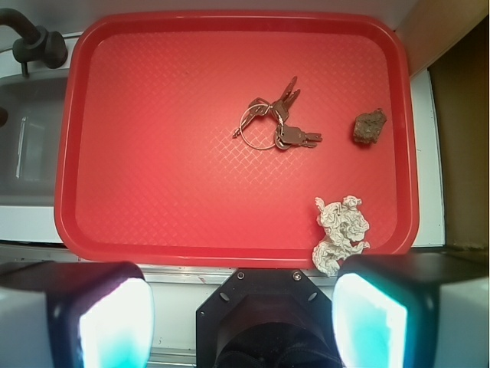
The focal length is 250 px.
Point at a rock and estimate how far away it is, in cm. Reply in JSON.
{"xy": [369, 126], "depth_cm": 27.2}
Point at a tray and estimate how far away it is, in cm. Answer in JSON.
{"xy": [153, 199], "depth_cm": 29.0}
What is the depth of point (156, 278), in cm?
28.3
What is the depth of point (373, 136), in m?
0.271
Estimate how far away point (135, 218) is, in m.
0.288
